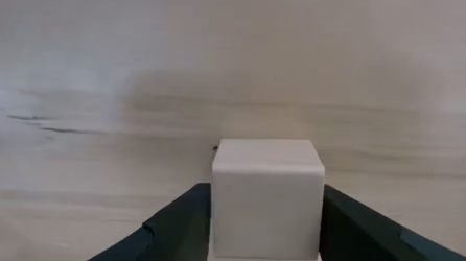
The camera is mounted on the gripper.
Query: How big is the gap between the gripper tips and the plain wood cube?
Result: Around 18 millimetres.
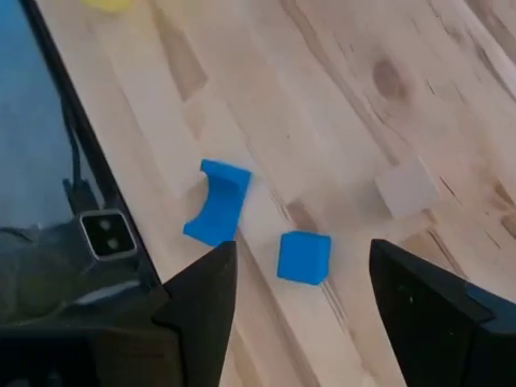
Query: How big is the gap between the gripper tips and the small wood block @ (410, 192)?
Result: Around 125 millimetres.
